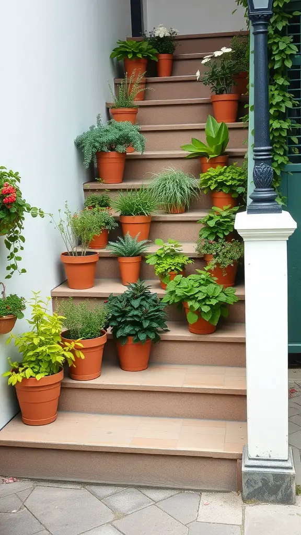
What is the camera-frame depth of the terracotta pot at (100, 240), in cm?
422.3
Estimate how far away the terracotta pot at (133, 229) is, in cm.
412.9
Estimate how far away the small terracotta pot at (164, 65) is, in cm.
568.4
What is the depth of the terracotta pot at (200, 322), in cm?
351.2
